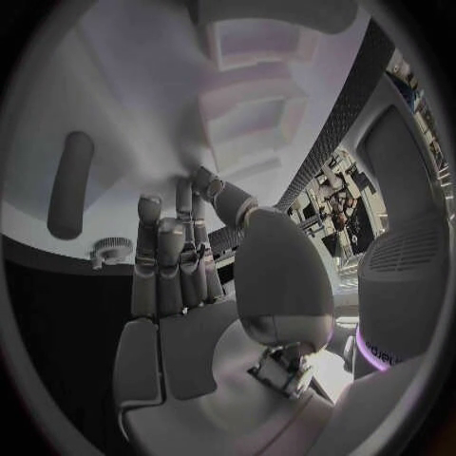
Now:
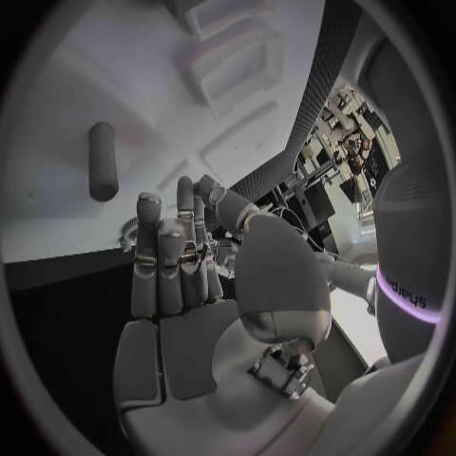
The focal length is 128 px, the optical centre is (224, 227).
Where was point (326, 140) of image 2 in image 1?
[313, 195]
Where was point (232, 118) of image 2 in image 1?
[232, 167]
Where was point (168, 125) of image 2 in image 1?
[159, 157]
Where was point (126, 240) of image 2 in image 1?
[97, 258]
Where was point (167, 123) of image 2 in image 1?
[158, 153]
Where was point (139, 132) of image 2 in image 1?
[123, 154]
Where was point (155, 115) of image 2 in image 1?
[145, 140]
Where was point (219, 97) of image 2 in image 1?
[224, 142]
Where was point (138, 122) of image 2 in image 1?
[123, 142]
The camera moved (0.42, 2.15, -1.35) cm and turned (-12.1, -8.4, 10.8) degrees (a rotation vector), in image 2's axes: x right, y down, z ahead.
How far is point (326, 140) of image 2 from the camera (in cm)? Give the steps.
In image 1: (313, 195)
Lens distortion: too large to triangulate
Depth by eye ≈ 170.6 cm
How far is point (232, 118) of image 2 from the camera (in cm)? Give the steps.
In image 1: (232, 167)
Lens distortion: too large to triangulate
Depth by eye ≈ 11.8 cm
